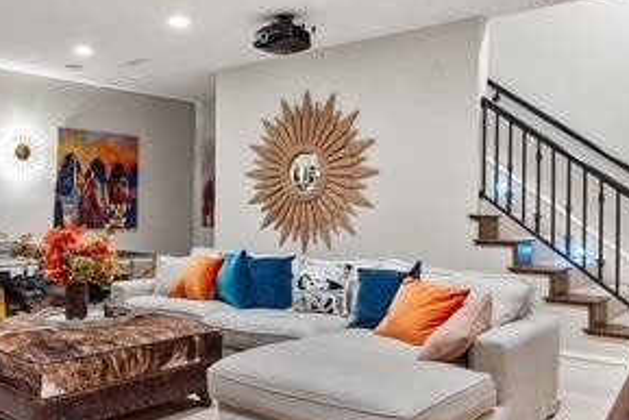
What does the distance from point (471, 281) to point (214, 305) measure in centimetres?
193

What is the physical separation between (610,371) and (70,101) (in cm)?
565

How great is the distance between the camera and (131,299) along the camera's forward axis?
16.6 feet

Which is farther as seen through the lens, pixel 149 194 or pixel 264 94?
pixel 149 194

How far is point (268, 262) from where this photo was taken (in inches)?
193

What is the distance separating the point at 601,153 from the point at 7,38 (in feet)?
16.1

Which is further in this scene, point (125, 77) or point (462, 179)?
point (125, 77)

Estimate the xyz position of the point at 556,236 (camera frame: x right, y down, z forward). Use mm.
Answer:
(1917, 214, 5520)

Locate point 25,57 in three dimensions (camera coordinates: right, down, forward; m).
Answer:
(-2.80, -1.47, 5.79)

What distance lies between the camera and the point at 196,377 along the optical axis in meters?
3.60

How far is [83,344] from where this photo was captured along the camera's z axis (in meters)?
3.19

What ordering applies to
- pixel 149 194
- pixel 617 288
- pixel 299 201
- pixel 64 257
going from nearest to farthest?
pixel 64 257 → pixel 617 288 → pixel 299 201 → pixel 149 194

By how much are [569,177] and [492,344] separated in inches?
95.9

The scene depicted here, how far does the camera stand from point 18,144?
626 cm

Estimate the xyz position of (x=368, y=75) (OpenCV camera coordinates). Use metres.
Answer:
(0.43, -1.16, 5.57)

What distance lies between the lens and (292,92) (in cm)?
607

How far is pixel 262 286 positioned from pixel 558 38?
10.6 ft

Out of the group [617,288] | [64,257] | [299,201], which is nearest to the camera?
[64,257]

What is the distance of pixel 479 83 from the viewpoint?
16.6 feet

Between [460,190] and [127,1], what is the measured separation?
2.86 m

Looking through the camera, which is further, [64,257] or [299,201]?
[299,201]

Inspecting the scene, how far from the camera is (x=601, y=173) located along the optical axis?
200 inches

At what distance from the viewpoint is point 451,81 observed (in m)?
5.16
